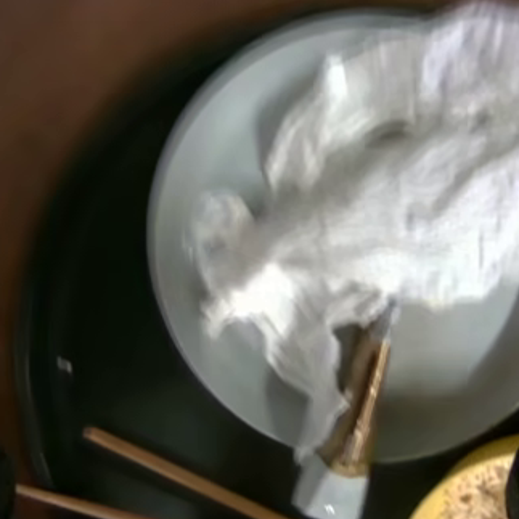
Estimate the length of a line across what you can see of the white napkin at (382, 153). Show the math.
True size: about 11.2 cm
Endpoints: (319, 76), (492, 289)
Size in the image = sqrt((492 - 319)^2 + (289 - 76)^2) = 274 px
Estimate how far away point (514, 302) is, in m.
0.217
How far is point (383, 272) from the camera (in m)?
0.185
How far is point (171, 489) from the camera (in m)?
0.298
